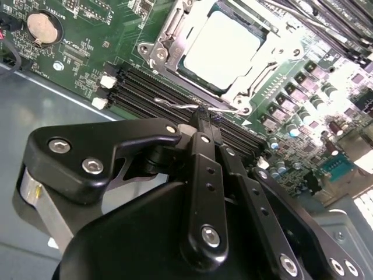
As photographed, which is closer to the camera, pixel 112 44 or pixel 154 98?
pixel 112 44

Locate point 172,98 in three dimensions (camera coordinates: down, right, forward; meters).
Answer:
(-0.032, -0.010, 0.188)

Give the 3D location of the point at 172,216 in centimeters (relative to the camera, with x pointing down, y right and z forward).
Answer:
(2.4, -0.4, 7.2)

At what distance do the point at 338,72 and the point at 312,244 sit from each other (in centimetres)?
14.0

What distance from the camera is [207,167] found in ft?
0.306

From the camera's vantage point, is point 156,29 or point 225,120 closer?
point 156,29

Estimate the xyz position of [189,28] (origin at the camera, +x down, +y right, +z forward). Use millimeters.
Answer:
(-72, 3, 152)

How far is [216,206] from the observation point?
0.243 feet

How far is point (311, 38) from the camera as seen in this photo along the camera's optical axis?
15.7cm

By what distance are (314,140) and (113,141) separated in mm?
188

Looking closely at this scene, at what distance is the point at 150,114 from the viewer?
0.648 feet

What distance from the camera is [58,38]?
0.162 m

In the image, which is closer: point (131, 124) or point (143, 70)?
point (131, 124)

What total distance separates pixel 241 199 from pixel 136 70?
5.05 inches

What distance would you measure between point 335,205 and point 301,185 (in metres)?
0.036

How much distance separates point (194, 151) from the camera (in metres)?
0.103

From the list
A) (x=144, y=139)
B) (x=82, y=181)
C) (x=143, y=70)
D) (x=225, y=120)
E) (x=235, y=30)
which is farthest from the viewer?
(x=225, y=120)

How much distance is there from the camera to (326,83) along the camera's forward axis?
17.6 centimetres

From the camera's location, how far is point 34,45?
6.67 inches

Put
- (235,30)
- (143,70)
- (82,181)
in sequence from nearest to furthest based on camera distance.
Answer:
(82,181), (235,30), (143,70)

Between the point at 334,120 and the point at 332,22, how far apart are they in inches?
3.20

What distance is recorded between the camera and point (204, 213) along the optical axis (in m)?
0.069
